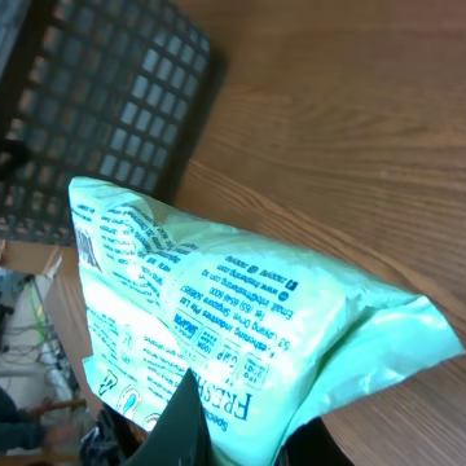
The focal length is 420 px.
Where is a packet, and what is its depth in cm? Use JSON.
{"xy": [295, 335], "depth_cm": 7.2}
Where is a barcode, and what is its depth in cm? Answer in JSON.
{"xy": [83, 237], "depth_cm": 11.2}
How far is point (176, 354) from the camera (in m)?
0.096
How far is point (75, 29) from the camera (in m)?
0.466
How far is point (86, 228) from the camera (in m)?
0.110
